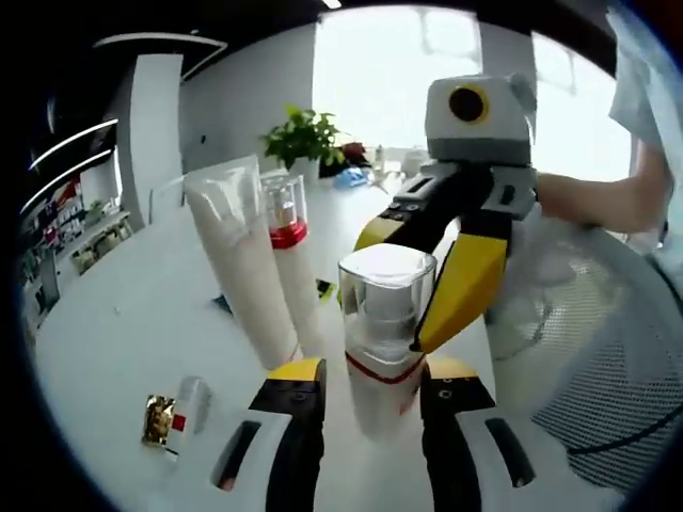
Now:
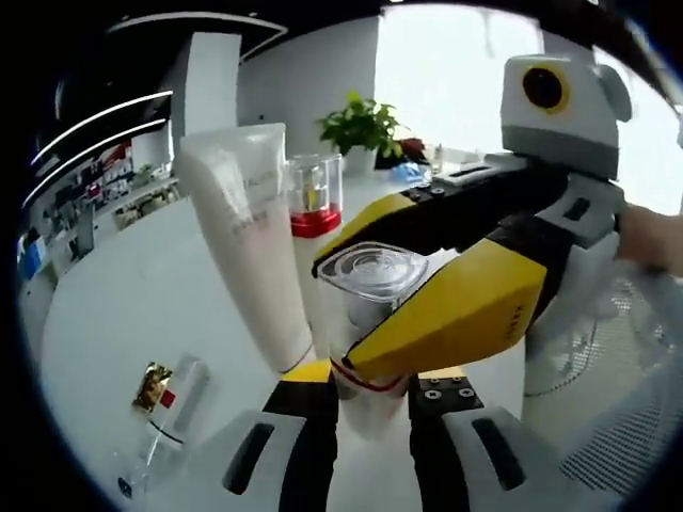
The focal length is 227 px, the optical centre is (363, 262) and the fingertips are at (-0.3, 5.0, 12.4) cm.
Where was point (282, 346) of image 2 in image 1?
[276, 347]
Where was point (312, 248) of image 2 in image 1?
[287, 256]
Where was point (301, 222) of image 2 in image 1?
[277, 236]
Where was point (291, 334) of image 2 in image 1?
[282, 335]
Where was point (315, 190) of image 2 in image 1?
[284, 208]
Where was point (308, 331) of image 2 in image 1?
[294, 331]
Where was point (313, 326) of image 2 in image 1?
[297, 326]
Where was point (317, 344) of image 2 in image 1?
[302, 342]
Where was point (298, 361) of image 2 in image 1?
[287, 360]
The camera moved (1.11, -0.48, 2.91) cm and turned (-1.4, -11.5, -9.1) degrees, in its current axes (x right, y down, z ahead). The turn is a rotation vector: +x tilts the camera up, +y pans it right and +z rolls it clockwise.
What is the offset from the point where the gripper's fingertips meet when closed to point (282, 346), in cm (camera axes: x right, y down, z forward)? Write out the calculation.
Same point in image 1: (276, 347)
Lens distortion: too large to triangulate
Depth ≈ 13.0 cm
Right of the camera ≈ -5.2 cm
Down from the camera ≈ 5.3 cm
Offset = (right, down, depth) - fingertips = (-5.2, 5.3, 13.0) - (-0.3, 5.0, 12.4) = (-4.9, 0.3, 0.6) cm
Would the fingertips close on that exact spot? maybe
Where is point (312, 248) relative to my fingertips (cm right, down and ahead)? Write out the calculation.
Same point in image 1: (287, 256)
Lens distortion: small
Without the rotation = (287, 256) rotated by (1.4, 11.5, 9.1) degrees = (337, 243)
Shift in x = 337 - 312 = 25 px
Pixels from centre = 337 - 363 = -26 px
Depth = (focal length · move right - pixels from centre · move ahead) / shift = (227 · 1.11 - (-26) · 2.91) / 25 = (251.97 - (-75.66)) / 25 = 327.63 / 25 = 13.1 cm
Right of the camera = (x - centre x) · depth / focal length = (312 - 363) · 13.1 / 227 = -2.9 cm
Down from the camera = (y - centre y) · depth / focal length = (248 - 262) · 13.1 / 227 = -0.8 cm
Offset = (right, down, depth) - fingertips = (-2.9, -0.8, 13.1) - (-0.3, 5.0, 12.4) = (-2.6, -5.8, 0.7) cm
Would the fingertips close on that exact spot? no
